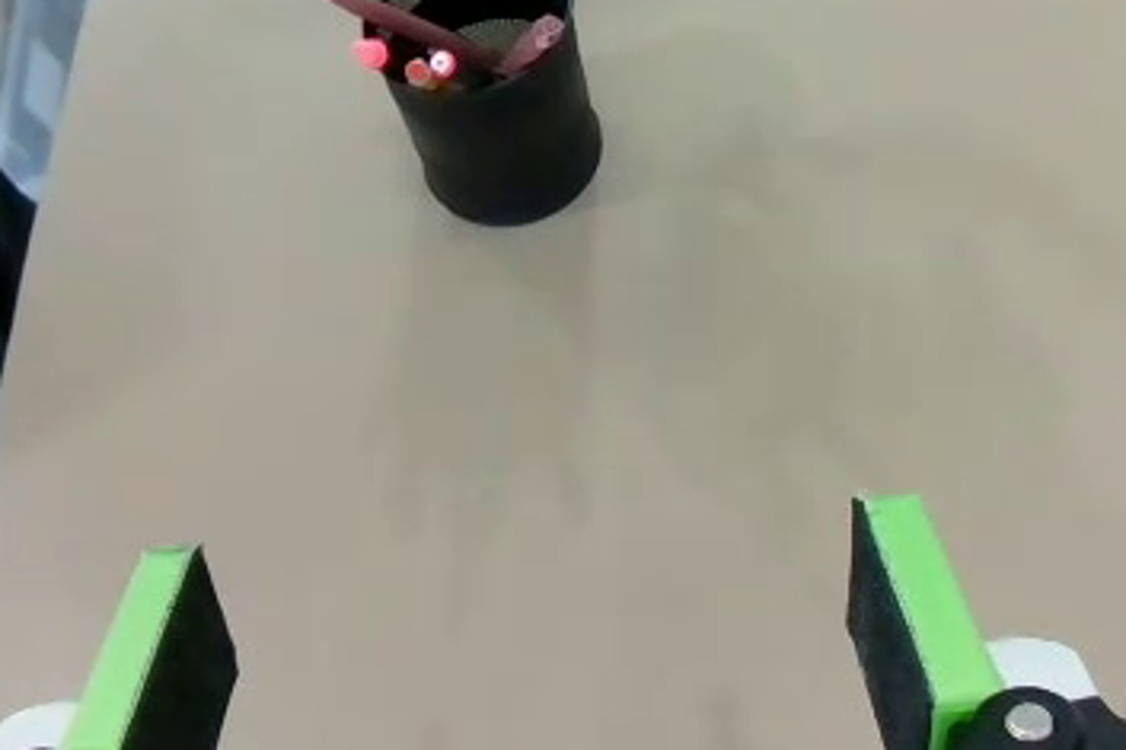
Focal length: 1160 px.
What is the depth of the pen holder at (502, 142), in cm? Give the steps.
Real size: about 7.2 cm
Edge pixels: (394, 98), (578, 59)
Size in the image = sqrt((578 - 394)^2 + (98 - 59)^2) = 188 px
Depth = focal length * real size / size in the image = 1160 * 7.2 / 188 = 44.4 cm
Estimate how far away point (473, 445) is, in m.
0.461
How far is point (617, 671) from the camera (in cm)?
40.7
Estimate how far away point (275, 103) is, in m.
0.564
